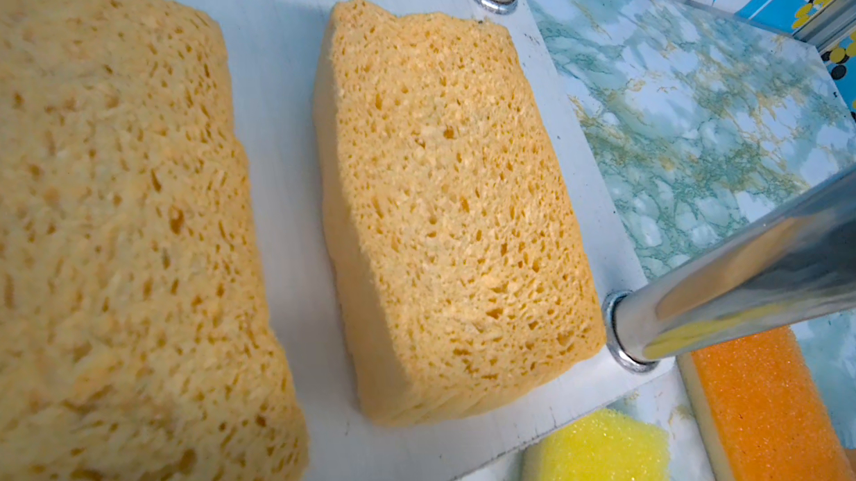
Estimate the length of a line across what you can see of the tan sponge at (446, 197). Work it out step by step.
True span ≈ 10.9 cm
Endpoints: (410, 16), (490, 409)
Span in the image = √((490 − 410)² + (409 − 16)²) = 401 px
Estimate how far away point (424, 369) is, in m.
0.101
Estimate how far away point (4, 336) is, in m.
0.073
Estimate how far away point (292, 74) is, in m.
0.152
